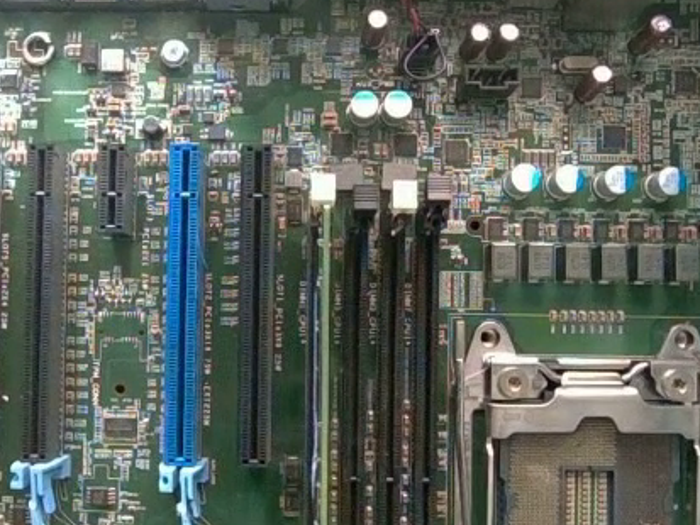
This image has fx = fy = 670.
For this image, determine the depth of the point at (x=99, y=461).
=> Estimated at 186 mm.
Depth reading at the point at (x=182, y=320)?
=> That's 187 mm.
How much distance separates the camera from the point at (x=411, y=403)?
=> Estimated at 192 mm.
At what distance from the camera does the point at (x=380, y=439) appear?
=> It's roughly 191 mm from the lens.
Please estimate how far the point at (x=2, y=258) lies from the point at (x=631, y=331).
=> ~186 mm
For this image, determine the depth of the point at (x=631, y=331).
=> Around 201 mm.
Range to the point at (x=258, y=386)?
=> Depth: 187 mm.
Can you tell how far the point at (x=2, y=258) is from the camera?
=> Depth: 189 mm.
